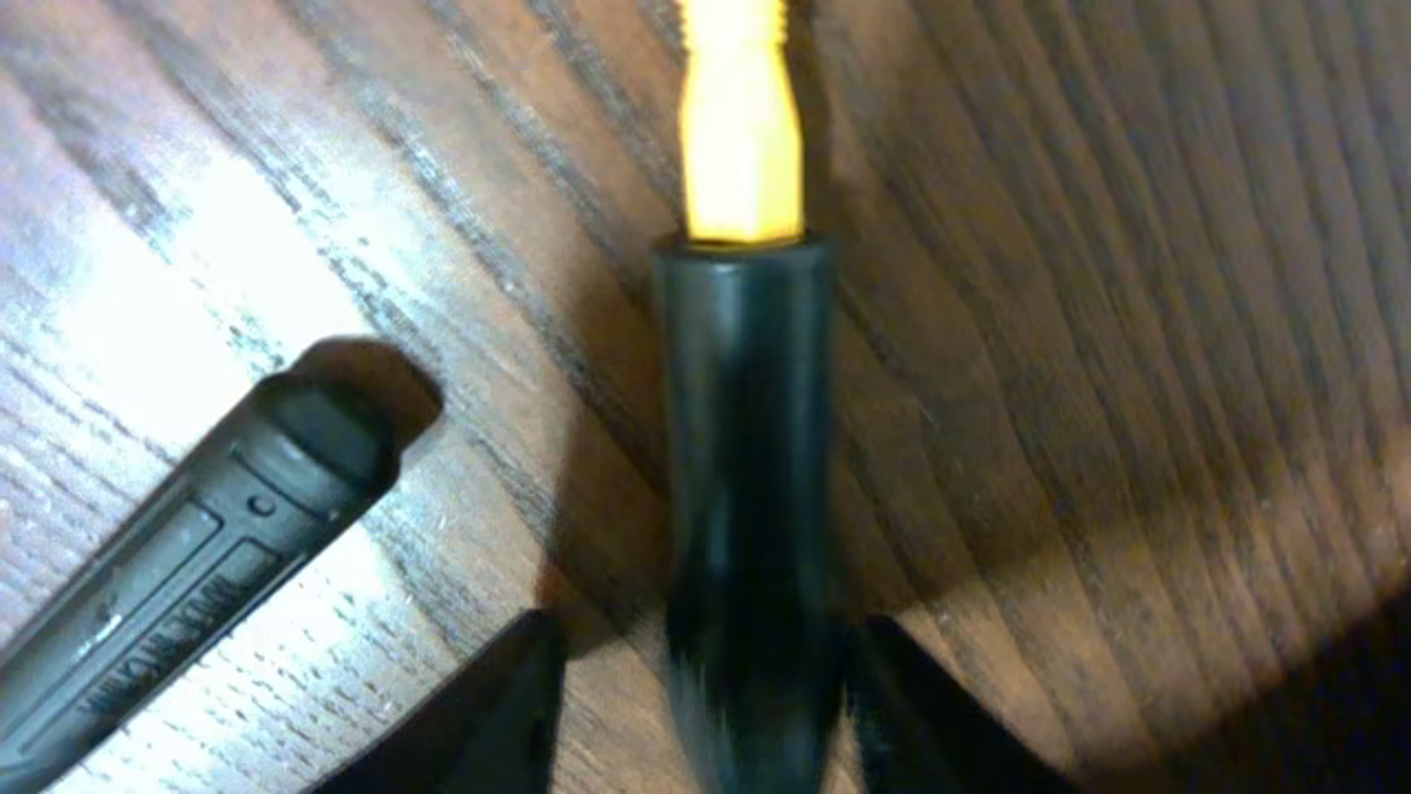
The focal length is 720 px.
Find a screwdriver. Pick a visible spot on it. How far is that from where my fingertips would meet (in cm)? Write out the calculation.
Where the fingertips would meet: pixel (705, 652), depth ~ 9.5 cm
Screwdriver: pixel (746, 267), depth ~ 6.7 cm
Ahead = object depth - fingertip depth = 6.7 - 9.5 = -2.8 cm
Right of the fingertips ~ 0.4 cm
Down from the fingertips ~ -4.6 cm
Total distance = sqrt(ahead**2 + right**2 + down**2) = sqrt((-2.8)**2 + 0.4**2 + (-4.6)**2) = 5.4 cm
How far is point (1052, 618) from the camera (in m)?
0.11
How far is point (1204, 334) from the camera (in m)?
0.09
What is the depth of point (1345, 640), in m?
0.12
